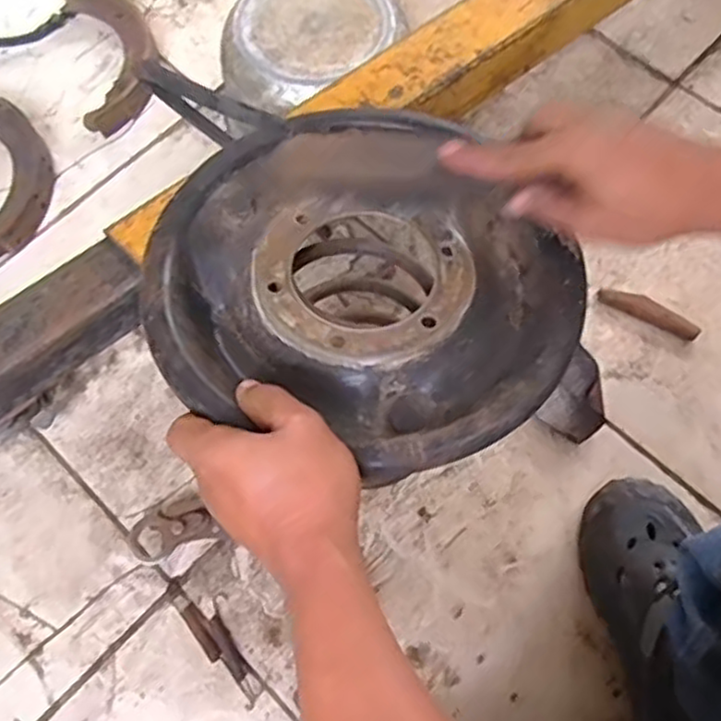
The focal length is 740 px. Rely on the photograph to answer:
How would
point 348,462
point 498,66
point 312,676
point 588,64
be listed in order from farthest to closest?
point 588,64 > point 498,66 > point 348,462 > point 312,676

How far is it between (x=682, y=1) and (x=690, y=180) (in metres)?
0.706

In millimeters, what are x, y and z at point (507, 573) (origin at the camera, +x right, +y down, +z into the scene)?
(137, 199, 695)

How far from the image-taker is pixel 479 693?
653mm

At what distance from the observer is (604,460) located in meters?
0.729

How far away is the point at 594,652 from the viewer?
66.4 cm

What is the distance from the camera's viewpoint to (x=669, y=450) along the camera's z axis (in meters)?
0.731

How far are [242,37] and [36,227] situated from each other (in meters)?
0.316

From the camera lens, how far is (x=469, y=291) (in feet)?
1.506

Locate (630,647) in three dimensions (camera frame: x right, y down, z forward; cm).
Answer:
(22.4, 23.7, 61.8)

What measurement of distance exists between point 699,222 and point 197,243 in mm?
299

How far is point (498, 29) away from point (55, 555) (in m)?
0.662

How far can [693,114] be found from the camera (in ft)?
2.875

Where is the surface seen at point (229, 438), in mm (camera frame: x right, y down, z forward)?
(-67, 39, 377)

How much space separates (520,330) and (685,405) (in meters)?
0.379

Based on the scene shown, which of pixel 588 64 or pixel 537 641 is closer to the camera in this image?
pixel 537 641

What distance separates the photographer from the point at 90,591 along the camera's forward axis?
27.32 inches

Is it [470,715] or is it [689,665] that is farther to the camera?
[470,715]

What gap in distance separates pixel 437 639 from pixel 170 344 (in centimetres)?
39.8

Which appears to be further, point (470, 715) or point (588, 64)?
point (588, 64)

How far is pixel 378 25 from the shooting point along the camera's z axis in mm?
770

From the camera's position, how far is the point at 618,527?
0.658 meters

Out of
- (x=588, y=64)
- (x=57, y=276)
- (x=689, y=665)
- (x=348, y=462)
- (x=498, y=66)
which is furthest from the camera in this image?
(x=588, y=64)
